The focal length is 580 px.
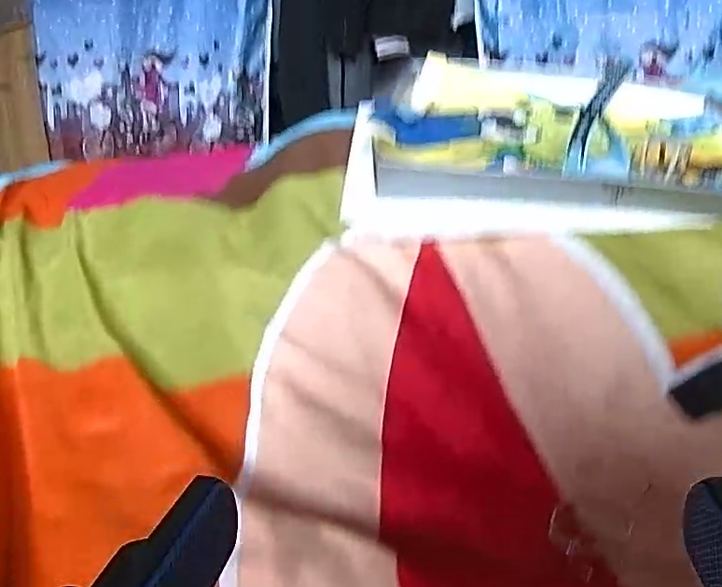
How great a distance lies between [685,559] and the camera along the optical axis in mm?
227

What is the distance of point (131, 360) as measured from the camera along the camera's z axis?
0.366m

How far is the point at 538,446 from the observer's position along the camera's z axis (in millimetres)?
323

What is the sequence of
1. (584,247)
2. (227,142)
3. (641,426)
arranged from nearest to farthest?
1. (641,426)
2. (584,247)
3. (227,142)

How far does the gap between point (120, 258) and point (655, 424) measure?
0.434 metres

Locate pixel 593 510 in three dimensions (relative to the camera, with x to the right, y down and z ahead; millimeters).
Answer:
(125, 119, 280)

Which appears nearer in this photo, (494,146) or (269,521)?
(269,521)

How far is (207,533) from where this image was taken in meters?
0.100

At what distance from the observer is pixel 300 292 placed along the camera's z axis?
38.0cm

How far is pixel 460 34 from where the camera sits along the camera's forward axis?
1178 millimetres

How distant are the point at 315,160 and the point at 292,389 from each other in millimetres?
269

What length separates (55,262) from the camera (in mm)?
480

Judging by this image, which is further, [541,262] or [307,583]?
[541,262]

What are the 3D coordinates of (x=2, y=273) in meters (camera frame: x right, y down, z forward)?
(-0.346, -0.023, 0.470)

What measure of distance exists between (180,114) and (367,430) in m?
1.054

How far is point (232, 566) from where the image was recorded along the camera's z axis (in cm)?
23.3

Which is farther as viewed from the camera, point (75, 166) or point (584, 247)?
point (75, 166)

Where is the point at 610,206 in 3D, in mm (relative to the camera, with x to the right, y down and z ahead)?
(184, -67, 396)

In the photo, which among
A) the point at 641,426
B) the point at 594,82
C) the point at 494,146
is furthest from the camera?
the point at 594,82

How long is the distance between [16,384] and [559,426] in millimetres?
380

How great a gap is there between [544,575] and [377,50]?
1141 mm

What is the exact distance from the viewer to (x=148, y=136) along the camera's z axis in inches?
47.78

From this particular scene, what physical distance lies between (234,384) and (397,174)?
0.622 feet
